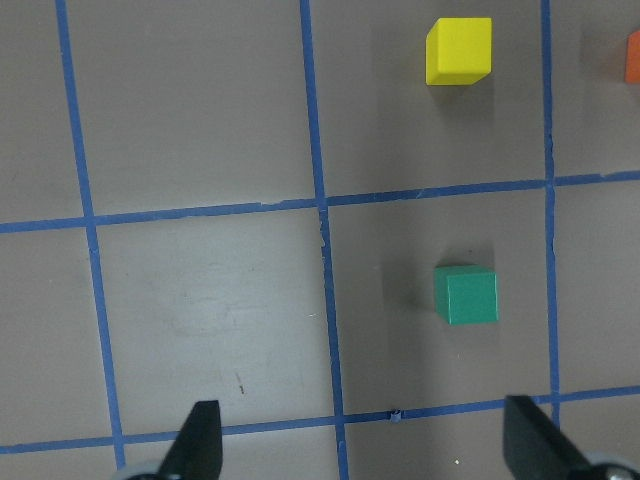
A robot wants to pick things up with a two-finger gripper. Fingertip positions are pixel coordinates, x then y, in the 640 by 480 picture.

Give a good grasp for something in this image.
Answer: [[462, 327], [465, 256]]

